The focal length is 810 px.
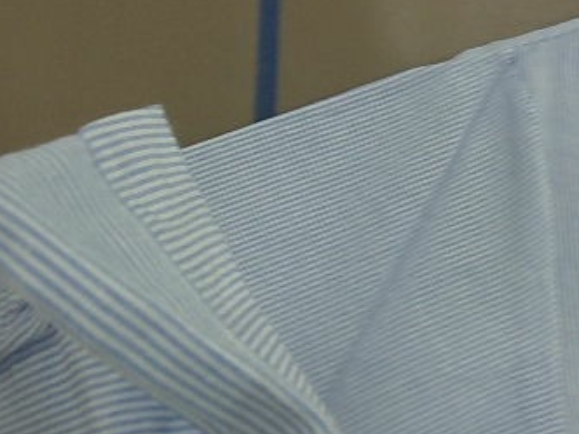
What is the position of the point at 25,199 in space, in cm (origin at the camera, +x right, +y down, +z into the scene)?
(-5.6, -0.4, 17.3)

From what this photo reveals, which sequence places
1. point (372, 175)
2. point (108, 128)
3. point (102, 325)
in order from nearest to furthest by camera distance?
1. point (102, 325)
2. point (108, 128)
3. point (372, 175)

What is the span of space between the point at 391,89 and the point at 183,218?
21.1 centimetres

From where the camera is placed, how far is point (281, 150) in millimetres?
359

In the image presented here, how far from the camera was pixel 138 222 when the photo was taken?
7.12 inches

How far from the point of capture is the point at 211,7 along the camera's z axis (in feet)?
1.232

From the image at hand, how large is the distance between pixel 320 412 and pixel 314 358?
0.164 meters

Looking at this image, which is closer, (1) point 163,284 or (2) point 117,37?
(1) point 163,284

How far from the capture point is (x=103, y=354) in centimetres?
16.8

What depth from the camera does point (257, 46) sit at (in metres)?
0.373

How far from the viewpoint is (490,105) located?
38.1 cm

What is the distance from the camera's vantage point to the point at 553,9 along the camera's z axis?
0.404 m

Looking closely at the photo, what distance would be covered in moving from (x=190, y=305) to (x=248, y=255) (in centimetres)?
17.0

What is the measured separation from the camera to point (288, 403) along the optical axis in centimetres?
16.8

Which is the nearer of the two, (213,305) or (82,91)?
(213,305)

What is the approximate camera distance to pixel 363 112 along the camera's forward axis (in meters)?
0.370

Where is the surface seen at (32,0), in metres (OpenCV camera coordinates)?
(-0.116, -0.098, 0.363)

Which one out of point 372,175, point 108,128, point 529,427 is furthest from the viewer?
point 372,175

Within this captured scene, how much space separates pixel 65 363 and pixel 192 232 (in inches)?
5.88

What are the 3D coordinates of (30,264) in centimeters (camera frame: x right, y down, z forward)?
(-5.3, 1.0, 16.8)

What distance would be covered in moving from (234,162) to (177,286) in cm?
18.3

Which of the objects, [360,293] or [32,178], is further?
[360,293]

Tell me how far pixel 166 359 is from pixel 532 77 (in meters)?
0.282
